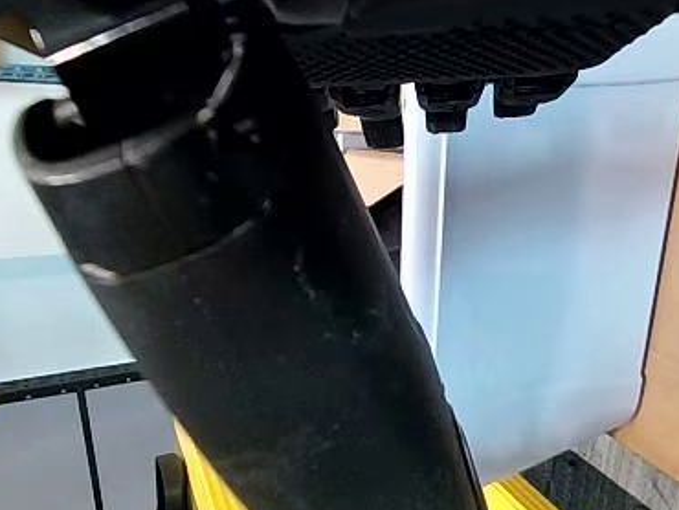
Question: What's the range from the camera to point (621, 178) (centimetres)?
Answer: Maybe 49.7 cm.

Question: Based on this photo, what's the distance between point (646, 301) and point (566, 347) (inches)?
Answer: I get 4.6 in.

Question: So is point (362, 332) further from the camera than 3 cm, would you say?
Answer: yes

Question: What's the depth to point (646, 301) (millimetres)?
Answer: About 546 mm from the camera.

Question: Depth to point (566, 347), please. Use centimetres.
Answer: I'd estimate 50.7 cm.

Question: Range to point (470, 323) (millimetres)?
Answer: The camera is 444 mm from point (470, 323).

